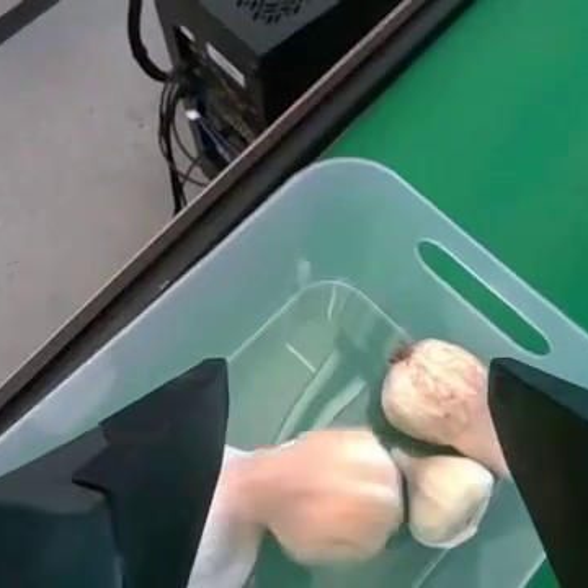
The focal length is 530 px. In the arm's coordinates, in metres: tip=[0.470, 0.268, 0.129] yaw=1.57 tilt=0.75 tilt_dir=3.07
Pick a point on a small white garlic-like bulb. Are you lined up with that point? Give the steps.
Small white garlic-like bulb: at (330, 481)
Spot straight below the gripper: (332, 435)
Offset right in the image ~ -0.001 m
Offset up in the image ~ -0.014 m
Image right, in the arm's axes = (cos(yaw), sin(yaw)) = (cos(1.57), sin(1.57)) = (0.001, 1.000)
Image up, in the arm's axes = (-sin(yaw), cos(yaw)) = (-1.000, 0.001)
Move = offset right * image right + offset up * image up = -0.001 * (0.001, 1.000) + (-0.014) * (-1.000, 0.001) = (0.014, -0.001) m
Target = tip + move = (0.470, 0.268) + (0.014, -0.001) = (0.484, 0.267) m
Length of the move = sqrt(0.014**2 + (-0.001)**2) = 0.014 m
Lined up (within 0.02 m)? 0.014 < 0.02, so yes
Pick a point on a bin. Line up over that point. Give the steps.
Bin: at (316, 288)
Spot straight below the gripper: (332, 435)
Offset right in the image ~ -0.001 m
Offset up in the image ~ 0.074 m
Image right, in the arm's axes = (cos(yaw), sin(yaw)) = (cos(1.57), sin(1.57)) = (0.001, 1.000)
Image up, in the arm's axes = (-sin(yaw), cos(yaw)) = (-1.000, 0.001)
Move = offset right * image right + offset up * image up = -0.001 * (0.001, 1.000) + 0.074 * (-1.000, 0.001) = (-0.074, -0.001) m
Target = tip + move = (0.470, 0.268) + (-0.074, -0.001) = (0.396, 0.267) m
Length of the move = sqrt((-0.074)**2 + (-0.001)**2) = 0.074 m
Lined up to begin with (within 0.02 m)? 0.074 >= 0.02, so no
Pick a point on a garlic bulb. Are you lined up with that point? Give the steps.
Garlic bulb: at (435, 383)
Spot straight below the gripper: (332, 435)
Offset right in the image ~ 0.040 m
Offset up in the image ~ 0.022 m
Image right, in the arm's axes = (cos(yaw), sin(yaw)) = (cos(1.57), sin(1.57)) = (0.001, 1.000)
Image up, in the arm's axes = (-sin(yaw), cos(yaw)) = (-1.000, 0.001)
Move = offset right * image right + offset up * image up = 0.040 * (0.001, 1.000) + 0.022 * (-1.000, 0.001) = (-0.022, 0.040) m
Target = tip + move = (0.470, 0.268) + (-0.022, 0.040) = (0.448, 0.308) m
Length of the move = sqrt((-0.022)**2 + 0.040**2) = 0.046 m
Lined up (within 0.02 m)? 0.046 >= 0.02, so no
